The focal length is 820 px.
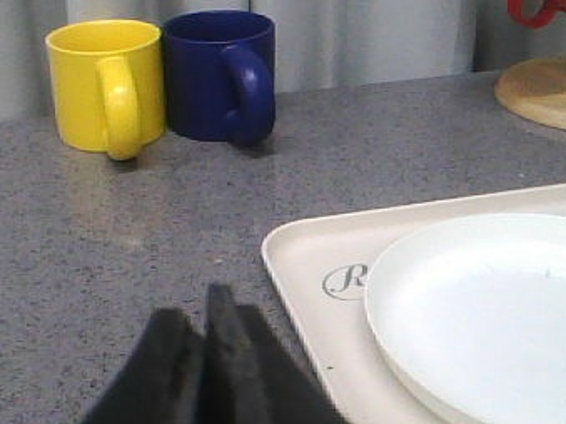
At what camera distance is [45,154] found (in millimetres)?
614

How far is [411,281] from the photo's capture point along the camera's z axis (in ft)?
1.487

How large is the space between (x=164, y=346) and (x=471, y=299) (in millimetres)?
365

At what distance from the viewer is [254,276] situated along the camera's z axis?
0.470 meters

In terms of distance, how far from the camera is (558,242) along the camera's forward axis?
47.8 centimetres

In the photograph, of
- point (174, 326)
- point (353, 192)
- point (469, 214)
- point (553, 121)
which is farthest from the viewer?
point (553, 121)

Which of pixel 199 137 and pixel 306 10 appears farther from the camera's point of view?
pixel 306 10

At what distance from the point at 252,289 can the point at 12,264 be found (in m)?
0.146

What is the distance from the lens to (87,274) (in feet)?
1.542

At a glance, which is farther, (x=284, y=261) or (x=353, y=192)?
(x=353, y=192)

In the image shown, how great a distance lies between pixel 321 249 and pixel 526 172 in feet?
0.582

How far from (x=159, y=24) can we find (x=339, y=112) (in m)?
0.172

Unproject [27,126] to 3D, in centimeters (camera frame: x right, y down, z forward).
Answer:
(-21.2, -7.1, 66.3)

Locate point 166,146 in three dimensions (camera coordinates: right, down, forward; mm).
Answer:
(-90, -51, 627)

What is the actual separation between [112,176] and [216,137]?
9.2 centimetres

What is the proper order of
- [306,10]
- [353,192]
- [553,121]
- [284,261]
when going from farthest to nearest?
[306,10], [553,121], [353,192], [284,261]

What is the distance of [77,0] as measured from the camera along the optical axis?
64.7 cm

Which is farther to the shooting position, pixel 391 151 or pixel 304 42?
pixel 304 42

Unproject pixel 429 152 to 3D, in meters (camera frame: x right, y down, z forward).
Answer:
(0.107, -0.044, 0.612)

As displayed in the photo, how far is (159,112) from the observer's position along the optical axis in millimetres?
631

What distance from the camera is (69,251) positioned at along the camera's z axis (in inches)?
19.36

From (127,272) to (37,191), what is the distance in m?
0.132

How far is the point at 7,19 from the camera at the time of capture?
2.112 ft
